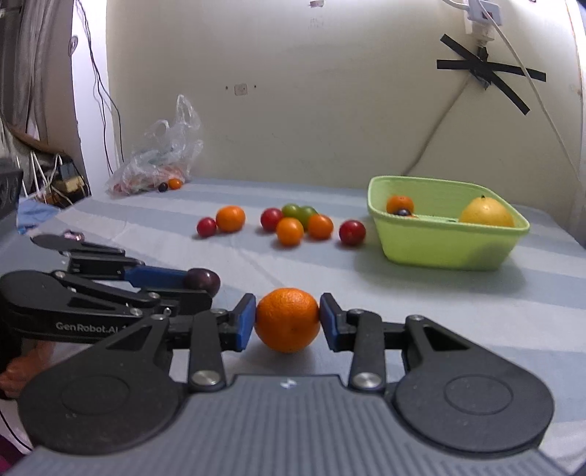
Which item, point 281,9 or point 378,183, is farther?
point 281,9

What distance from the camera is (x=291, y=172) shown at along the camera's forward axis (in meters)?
0.599

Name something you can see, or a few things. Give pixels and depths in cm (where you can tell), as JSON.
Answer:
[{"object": "green basket", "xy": [440, 249], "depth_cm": 22.1}, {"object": "tangerine", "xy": [230, 218], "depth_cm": 34.4}, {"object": "red tomato", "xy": [352, 232], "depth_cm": 28.7}, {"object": "small orange fruit", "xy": [400, 204], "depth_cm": 32.8}, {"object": "crumpled clear plastic bag", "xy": [161, 154]}, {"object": "large yellow fruit", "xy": [486, 213], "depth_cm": 21.0}]

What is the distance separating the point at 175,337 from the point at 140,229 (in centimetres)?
36.9

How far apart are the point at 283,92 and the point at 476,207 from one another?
0.451 m

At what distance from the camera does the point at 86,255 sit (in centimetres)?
17.1

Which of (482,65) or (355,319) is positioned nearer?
(355,319)

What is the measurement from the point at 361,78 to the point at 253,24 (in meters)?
0.276

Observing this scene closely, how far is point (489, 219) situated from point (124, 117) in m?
1.012

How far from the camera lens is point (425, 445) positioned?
3.4 centimetres

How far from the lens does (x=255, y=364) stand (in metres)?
0.166

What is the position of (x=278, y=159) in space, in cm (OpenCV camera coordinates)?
(-1.9, -17.3, 59.6)

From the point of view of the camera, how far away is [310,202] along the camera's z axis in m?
0.452

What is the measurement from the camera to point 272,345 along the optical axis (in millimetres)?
138

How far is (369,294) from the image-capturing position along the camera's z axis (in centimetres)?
21.9

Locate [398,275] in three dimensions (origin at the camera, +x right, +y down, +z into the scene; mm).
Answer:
(103, 37, 237)

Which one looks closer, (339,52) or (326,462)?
(326,462)

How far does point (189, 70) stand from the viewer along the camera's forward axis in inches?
22.96
